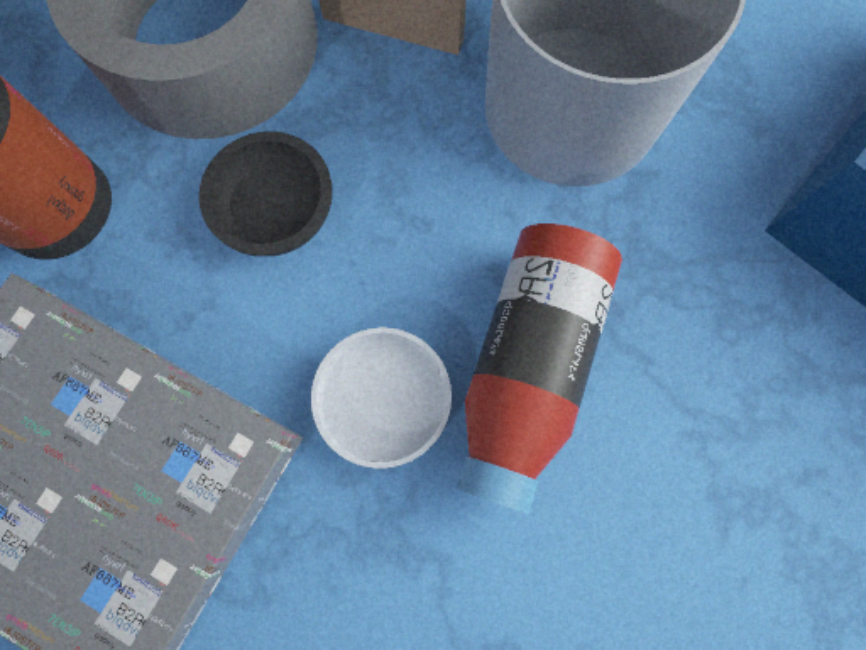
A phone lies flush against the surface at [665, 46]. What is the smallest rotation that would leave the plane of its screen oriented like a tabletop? Approx. 88°.
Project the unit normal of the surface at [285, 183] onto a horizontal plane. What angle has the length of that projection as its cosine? Approx. 90°.
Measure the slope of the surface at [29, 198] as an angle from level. Approx. 90°.
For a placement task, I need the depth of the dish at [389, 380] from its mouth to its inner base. Approx. 1.1 centimeters.
